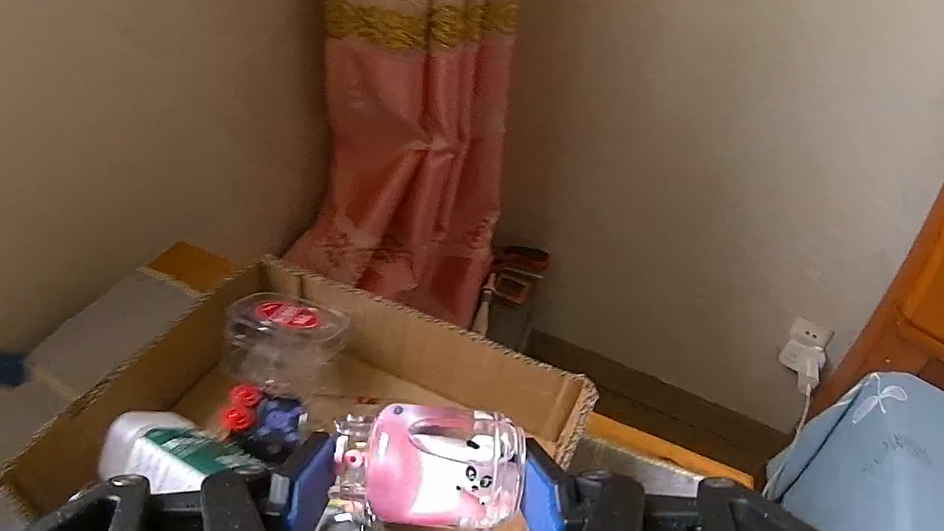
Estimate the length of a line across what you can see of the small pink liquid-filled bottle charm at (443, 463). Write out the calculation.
Physical size: about 2.8 cm
Edges: (439, 526), (448, 408)
Apparent size = sqrt((448 - 439)^2 + (526 - 408)^2) = 118 px
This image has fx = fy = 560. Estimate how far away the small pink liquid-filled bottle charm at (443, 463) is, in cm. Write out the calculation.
Depth = focal length * physical size / apparent size = 560 * 2.8 / 118 = 13.3 cm
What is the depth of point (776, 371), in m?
0.936
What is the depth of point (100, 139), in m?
0.440
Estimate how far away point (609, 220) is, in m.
0.950
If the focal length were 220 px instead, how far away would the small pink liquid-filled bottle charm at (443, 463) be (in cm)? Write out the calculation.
Depth = focal length * physical size / apparent size = 220 * 2.8 / 118 = 5.2 cm
